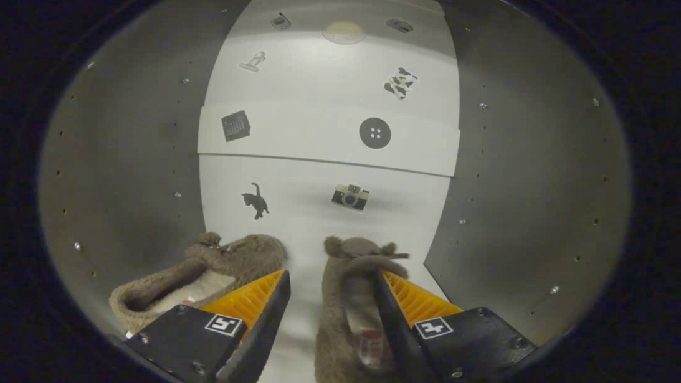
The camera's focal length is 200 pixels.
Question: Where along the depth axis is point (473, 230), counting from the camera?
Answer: about 0.192 m

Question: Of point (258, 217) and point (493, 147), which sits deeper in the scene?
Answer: point (258, 217)

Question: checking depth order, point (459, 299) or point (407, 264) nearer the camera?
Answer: point (459, 299)

